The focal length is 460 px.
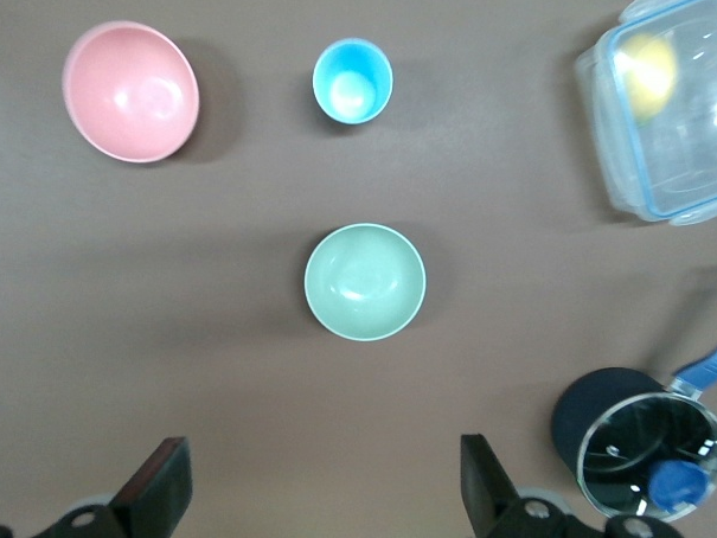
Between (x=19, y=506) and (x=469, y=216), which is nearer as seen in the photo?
(x=469, y=216)

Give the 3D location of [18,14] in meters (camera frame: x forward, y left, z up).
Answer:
(0.494, 0.367, 0.275)

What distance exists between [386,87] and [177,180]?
0.262 metres

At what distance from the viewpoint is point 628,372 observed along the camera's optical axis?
0.573m

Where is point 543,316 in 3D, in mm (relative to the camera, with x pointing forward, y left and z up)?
(571, -231, -60)

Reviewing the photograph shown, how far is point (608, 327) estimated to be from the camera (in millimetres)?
574

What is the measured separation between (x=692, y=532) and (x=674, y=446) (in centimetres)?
18.7

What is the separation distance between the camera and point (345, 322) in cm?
54.3

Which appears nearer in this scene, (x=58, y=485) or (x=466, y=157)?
(x=466, y=157)

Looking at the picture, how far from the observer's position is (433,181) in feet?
1.762

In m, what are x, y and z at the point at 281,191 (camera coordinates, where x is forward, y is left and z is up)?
(0.537, 0.090, 0.091)

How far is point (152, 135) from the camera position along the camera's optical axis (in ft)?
1.678

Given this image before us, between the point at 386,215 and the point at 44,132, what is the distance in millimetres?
404

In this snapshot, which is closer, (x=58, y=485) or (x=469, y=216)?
(x=469, y=216)

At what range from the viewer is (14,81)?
508mm

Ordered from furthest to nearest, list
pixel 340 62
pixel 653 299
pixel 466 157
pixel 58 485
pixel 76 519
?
pixel 58 485 > pixel 653 299 > pixel 466 157 > pixel 340 62 > pixel 76 519

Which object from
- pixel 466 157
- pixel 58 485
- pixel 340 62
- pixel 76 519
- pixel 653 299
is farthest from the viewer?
pixel 58 485

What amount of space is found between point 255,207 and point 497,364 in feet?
1.175

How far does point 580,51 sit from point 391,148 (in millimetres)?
233

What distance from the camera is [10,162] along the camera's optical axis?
526mm

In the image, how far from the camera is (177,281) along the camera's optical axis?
557mm

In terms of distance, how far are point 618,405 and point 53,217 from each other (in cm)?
69.1

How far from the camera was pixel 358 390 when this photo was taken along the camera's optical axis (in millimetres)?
589
